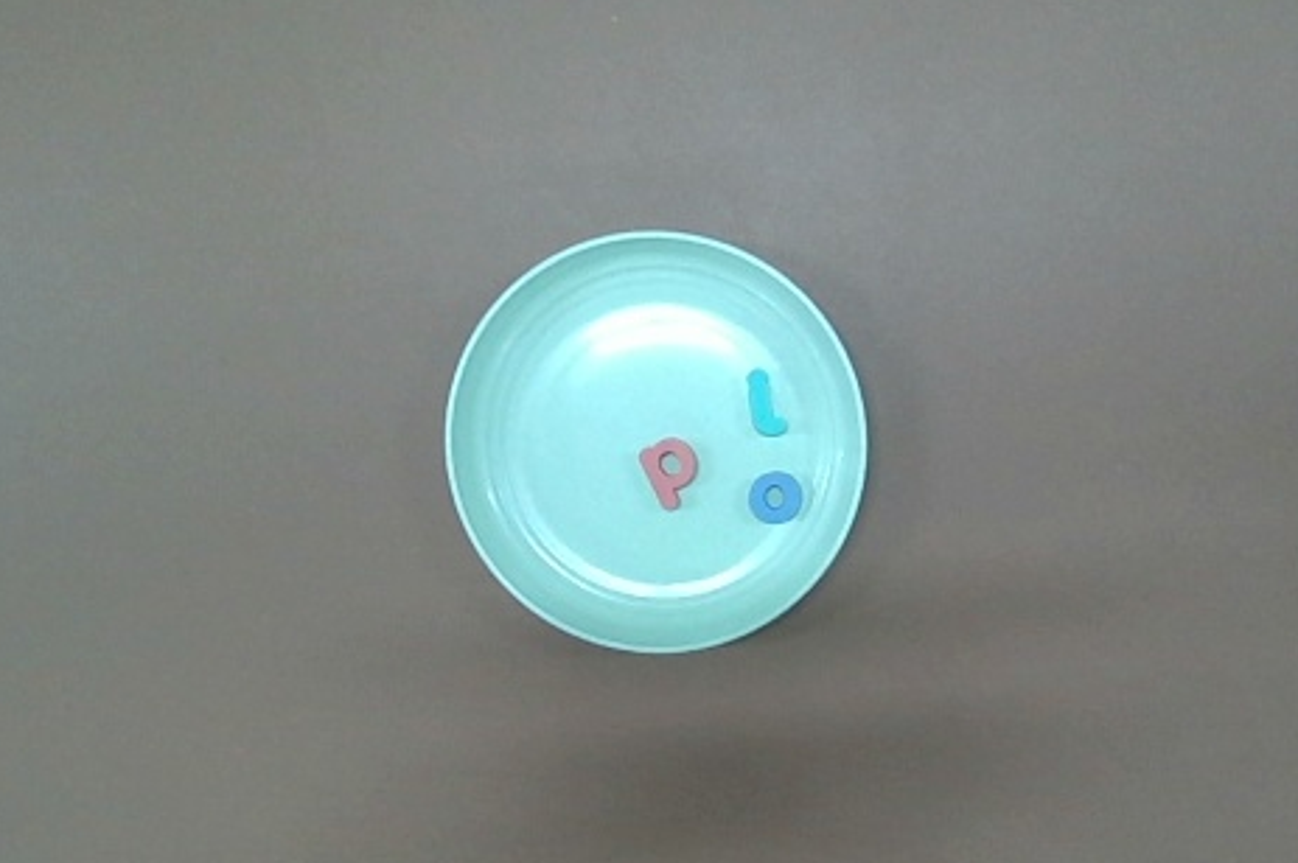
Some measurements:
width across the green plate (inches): 7.8
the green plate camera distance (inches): 20.7
